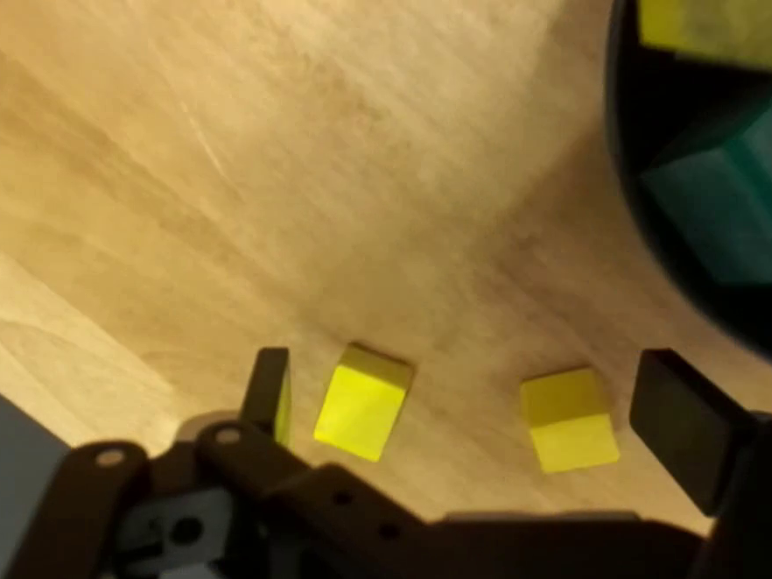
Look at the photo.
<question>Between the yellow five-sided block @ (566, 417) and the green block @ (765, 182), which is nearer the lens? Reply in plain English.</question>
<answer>Looking at the green block @ (765, 182) and the yellow five-sided block @ (566, 417), what sits nearer the lens is the green block.</answer>
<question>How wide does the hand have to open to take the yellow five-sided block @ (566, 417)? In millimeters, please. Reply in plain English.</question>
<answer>The estimated width of the yellow five-sided block @ (566, 417) is 27 mm.</answer>
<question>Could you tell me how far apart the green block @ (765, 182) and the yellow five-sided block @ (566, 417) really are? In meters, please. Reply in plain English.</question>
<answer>The estimated distance from the yellow five-sided block @ (566, 417) to the green block @ (765, 182) is 0.107 m.</answer>
